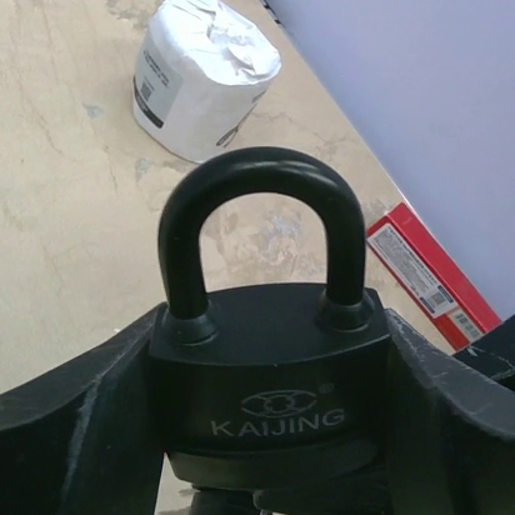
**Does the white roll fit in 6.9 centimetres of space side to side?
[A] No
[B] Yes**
A

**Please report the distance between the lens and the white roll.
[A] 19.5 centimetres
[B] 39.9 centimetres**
B

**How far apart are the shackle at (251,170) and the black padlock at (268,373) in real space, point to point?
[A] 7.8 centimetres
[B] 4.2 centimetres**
B

